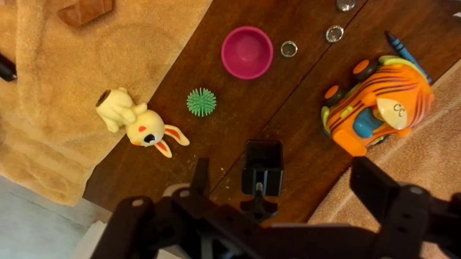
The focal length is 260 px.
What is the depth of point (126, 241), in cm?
8.7
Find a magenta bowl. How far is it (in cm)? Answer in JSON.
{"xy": [247, 53], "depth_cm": 33.1}
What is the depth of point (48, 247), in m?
2.14
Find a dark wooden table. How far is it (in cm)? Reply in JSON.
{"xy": [239, 114], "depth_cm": 38.6}
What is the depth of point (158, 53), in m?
0.35
